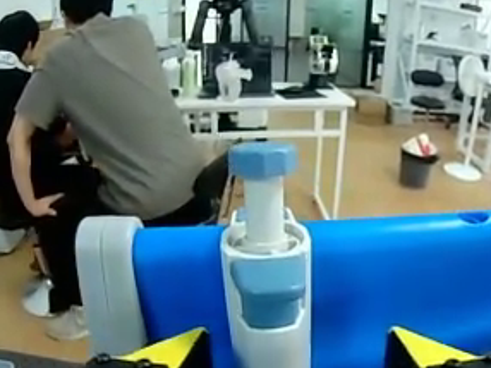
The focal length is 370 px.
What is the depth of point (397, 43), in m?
4.215
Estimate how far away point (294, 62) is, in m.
5.416
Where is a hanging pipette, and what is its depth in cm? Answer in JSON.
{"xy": [265, 334], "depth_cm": 9.2}
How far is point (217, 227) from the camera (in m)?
0.126
